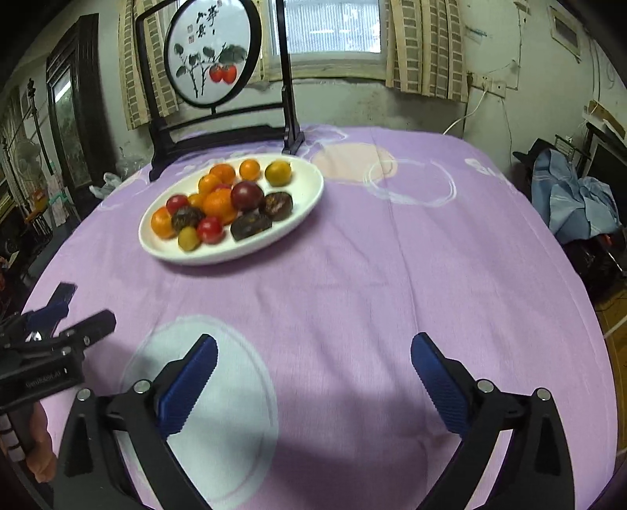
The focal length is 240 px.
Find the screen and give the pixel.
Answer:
(211,51)

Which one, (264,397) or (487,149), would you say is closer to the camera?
(264,397)

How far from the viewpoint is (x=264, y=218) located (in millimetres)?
246

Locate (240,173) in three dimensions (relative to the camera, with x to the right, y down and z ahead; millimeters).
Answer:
(-118, -149, 351)

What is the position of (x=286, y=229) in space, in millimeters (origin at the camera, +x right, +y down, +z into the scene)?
(-28, -37, 231)

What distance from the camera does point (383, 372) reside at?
0.518ft

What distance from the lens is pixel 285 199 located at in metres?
0.269

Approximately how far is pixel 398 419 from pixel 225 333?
0.492 feet

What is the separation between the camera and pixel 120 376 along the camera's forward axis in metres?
0.153

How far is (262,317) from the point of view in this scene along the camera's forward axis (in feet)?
0.647

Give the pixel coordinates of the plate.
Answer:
(309, 195)

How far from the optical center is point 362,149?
408 mm

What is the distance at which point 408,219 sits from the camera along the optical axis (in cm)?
27.1

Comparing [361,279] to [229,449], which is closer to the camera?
[229,449]

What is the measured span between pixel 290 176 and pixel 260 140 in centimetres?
18.8

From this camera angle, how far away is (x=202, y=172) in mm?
360

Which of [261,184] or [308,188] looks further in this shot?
[261,184]

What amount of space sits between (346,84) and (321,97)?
0.419 ft

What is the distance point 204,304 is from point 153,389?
0.155m
